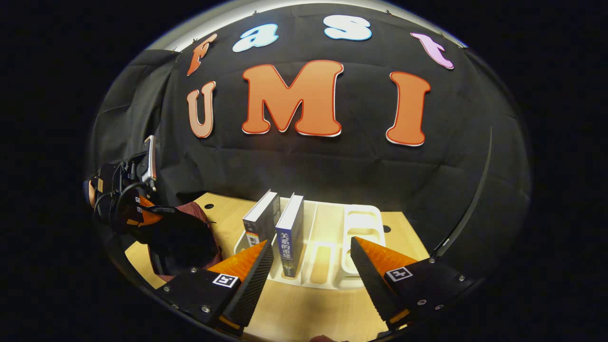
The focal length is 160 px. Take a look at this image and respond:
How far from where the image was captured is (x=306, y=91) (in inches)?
16.35

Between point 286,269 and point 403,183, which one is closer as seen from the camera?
point 286,269

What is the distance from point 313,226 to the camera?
1.481 ft

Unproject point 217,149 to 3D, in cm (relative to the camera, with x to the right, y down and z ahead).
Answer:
(-40.7, -13.5, 61.9)

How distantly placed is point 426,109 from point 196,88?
3.222ft

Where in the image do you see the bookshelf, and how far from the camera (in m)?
(332, 228), 0.453 m

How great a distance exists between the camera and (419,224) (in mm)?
585

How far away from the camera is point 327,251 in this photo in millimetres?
441

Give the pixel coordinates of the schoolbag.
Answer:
(183, 237)

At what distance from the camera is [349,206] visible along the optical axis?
1.343ft

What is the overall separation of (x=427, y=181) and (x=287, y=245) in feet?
1.938

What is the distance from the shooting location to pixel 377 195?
57.6 centimetres

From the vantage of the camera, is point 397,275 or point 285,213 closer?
point 397,275

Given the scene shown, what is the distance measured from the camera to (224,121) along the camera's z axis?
21.02 inches

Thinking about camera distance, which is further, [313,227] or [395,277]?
[313,227]

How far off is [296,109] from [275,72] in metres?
0.177

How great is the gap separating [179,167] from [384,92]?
1123 mm

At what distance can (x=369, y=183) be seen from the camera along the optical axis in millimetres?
549

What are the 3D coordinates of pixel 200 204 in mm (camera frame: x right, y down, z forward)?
(-577, 184, 685)
